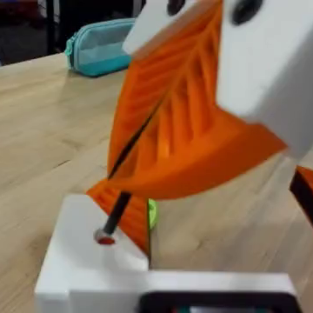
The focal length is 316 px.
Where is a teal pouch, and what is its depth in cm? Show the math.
Position in the image: (98, 45)
Edges: (97, 22), (106, 74)
Span in the image = sqrt((106 - 97)^2 + (74 - 22)^2) = 53 px
Actual span ≈ 10.5 cm
Distance from the camera = focal length * actual span / span in the image = 316 * 10.5 / 53 = 62.6 cm
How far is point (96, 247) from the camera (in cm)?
11.6
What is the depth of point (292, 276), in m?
0.34
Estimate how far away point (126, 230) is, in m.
0.12
